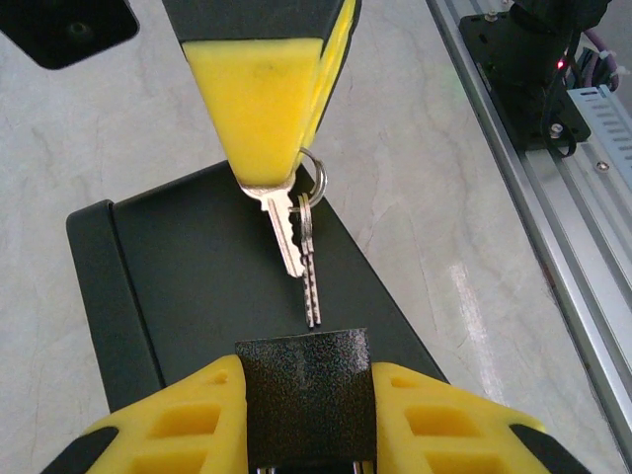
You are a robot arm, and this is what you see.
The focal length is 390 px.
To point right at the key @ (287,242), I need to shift 0.7 cm left and 2.5 cm up.
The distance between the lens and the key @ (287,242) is 10.5 cm.
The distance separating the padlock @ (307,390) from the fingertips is 0.9 cm.
